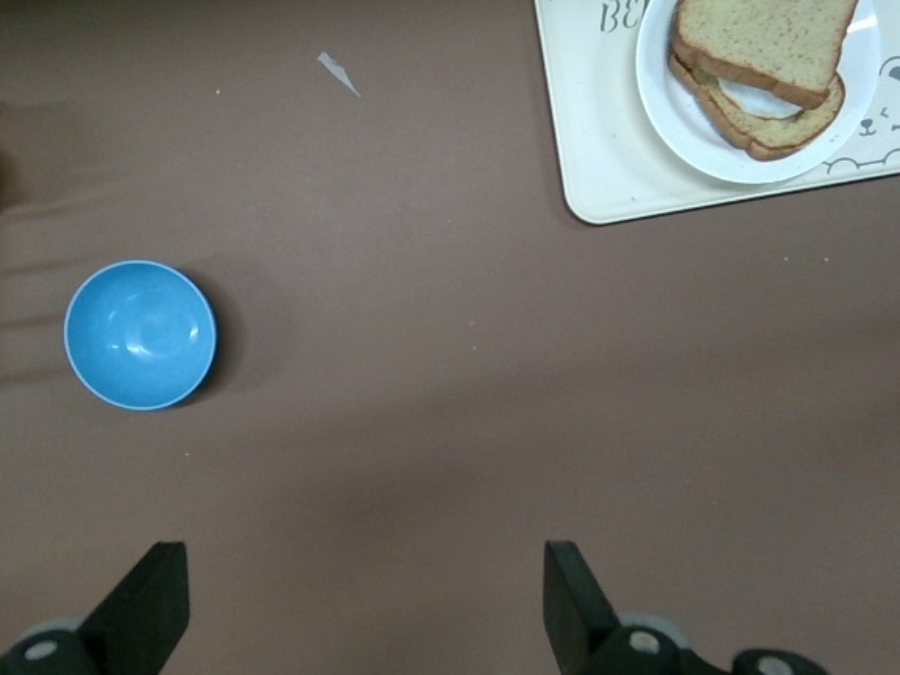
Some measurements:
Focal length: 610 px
If the goal is to get the white plate near (660, 100) farther from the photo's vertical midline, should I tap its right or left side?
(1) right
(2) left
Answer:
2
If the camera wanted to lean toward the white plate near (660, 100), which way would it lean, left or right?
(1) right
(2) left
Answer:
1
